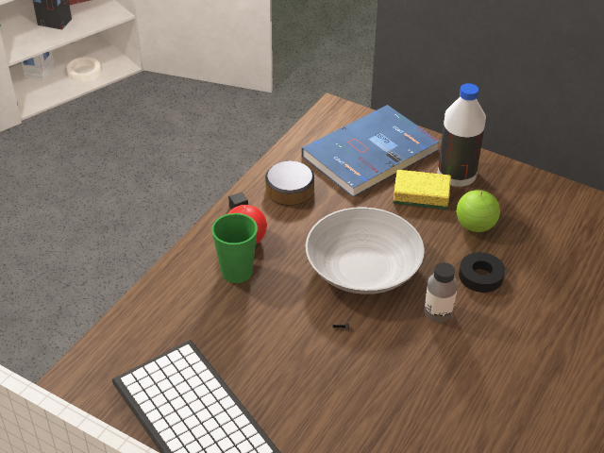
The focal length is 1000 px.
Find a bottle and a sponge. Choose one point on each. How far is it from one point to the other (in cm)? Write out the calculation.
Bottle: at (462, 138), depth ≈ 168.2 cm
Sponge: at (422, 189), depth ≈ 170.7 cm
Gap in the image plane ≈ 10.7 cm
Depth gap = 170.7 - 168.2 = 2.5 cm
Distance = √(gap in the image plane² + depth gap²) = √(10.7² + 2.5²) = 11.0 cm
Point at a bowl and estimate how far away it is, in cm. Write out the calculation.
Pixel: (364, 250)
Opposite edges: (306, 251), (423, 251)
Span in the image = 423 - 306 = 117 px
Actual span ≈ 18.6 cm
Distance from the camera = focal length · actual span / span in the image = 1000 · 18.6 / 117 = 159.0 cm
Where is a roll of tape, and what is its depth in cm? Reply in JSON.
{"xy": [478, 279], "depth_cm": 156.5}
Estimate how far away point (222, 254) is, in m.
1.537
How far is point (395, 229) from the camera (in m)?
1.634
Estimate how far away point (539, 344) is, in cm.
149.4
